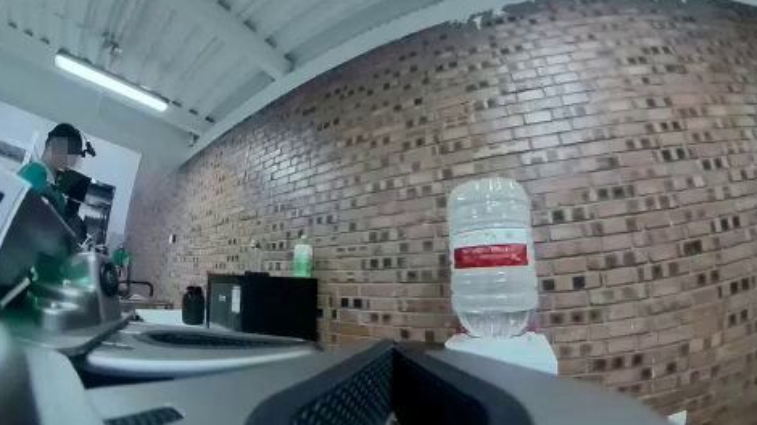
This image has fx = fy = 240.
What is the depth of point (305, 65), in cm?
165.8
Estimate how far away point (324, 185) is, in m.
1.29
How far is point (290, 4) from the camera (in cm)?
131.9
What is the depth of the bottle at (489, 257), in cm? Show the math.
True size ≈ 21.6 cm
Edge pixels: (451, 259), (533, 256)
Apparent size = √((533 − 451)² + (259 − 256)²) = 82 px
Depth = focal length × true size / apparent size = 240 × 21.6 / 82 = 63.2 cm
